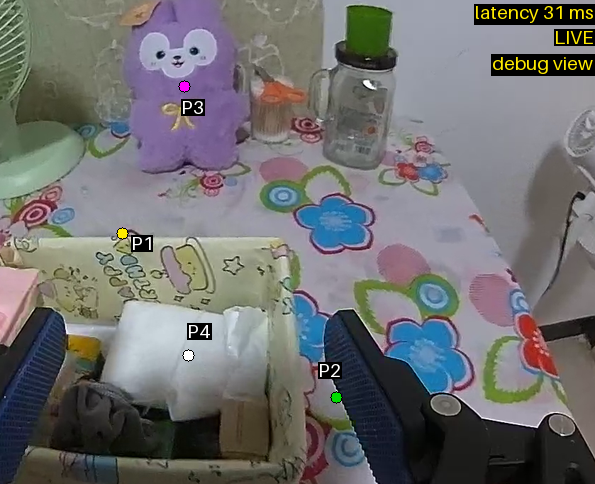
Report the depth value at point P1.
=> 0.410 m from the camera.
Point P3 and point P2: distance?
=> About 0.352 m, straight-line.
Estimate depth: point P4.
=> Somewhere near 0.245 m.
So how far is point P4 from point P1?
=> Around 0.212 m.
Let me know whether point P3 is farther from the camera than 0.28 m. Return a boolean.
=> true
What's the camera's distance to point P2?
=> Depth: 0.304 m.
